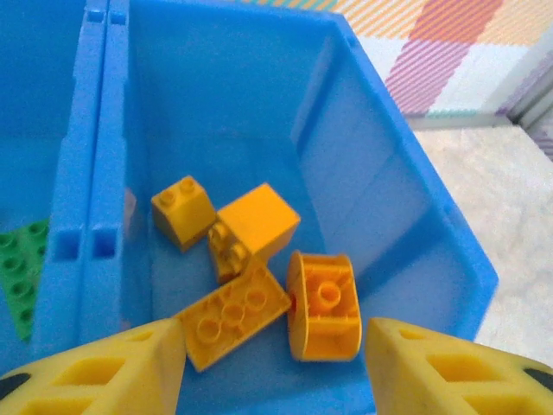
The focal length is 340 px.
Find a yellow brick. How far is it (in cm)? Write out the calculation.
Pixel: (183, 212)
Opposite edges: (168, 187), (198, 238)
Apparent size = √((198 − 168)² + (238 − 187)²) = 59 px
Actual size ≈ 3.9 cm
Distance = focal length × actual size ÷ apparent size = 340 × 3.9 ÷ 59 = 22.5 cm
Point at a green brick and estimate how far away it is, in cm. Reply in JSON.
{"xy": [22, 245], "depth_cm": 18.8}
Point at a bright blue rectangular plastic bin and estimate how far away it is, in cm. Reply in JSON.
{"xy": [238, 97], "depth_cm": 26.3}
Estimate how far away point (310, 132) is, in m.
0.276
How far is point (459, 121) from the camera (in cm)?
42.8
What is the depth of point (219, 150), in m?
0.286
